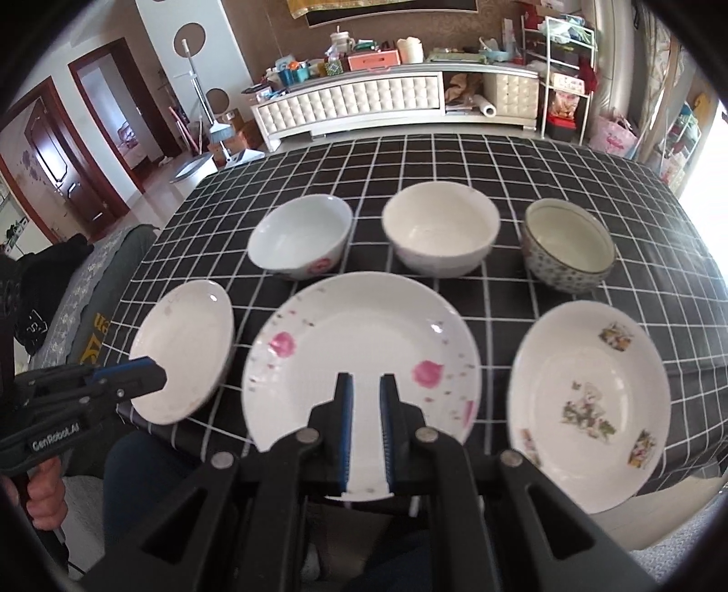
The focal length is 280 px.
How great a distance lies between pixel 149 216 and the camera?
1.642 m

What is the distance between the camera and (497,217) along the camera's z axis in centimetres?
22.3

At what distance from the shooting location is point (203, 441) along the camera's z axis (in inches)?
8.62

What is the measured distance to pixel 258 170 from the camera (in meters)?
0.497

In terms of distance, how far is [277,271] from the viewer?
0.249m

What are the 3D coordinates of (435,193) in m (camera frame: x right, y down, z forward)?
(0.074, -0.121, 0.268)

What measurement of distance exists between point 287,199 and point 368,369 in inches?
12.20

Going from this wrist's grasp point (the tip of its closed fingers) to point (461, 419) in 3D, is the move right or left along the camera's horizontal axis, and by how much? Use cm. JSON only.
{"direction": "right", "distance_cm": 6.4}

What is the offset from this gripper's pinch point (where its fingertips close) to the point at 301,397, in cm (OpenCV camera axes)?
(-5.4, 3.8, 9.5)

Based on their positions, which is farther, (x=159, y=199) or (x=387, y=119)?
(x=159, y=199)

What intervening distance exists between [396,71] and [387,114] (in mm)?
290

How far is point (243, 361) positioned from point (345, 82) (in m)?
1.569

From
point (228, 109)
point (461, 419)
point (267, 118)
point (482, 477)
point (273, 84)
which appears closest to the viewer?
point (482, 477)

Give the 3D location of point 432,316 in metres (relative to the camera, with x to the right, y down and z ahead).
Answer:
(0.054, 0.006, 0.218)

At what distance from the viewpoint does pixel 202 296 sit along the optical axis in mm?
287

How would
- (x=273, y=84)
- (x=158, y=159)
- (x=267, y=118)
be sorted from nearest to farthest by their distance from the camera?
1. (x=273, y=84)
2. (x=267, y=118)
3. (x=158, y=159)

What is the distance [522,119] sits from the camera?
46.26 inches

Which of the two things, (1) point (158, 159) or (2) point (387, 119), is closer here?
(2) point (387, 119)

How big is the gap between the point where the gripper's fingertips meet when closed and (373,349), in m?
0.105

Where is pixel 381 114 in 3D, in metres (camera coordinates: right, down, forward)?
(0.093, -1.117, 1.322)

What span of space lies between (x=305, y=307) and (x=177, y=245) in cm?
35.5

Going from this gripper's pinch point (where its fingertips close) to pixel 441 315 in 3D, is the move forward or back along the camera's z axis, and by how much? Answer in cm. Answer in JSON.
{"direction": "forward", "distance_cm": 8.3}

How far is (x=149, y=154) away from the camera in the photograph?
2558 mm

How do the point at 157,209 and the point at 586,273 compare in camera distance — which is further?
the point at 157,209

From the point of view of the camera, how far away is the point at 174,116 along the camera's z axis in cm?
129.4

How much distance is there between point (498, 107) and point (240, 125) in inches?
66.27

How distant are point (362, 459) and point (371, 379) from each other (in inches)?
2.59
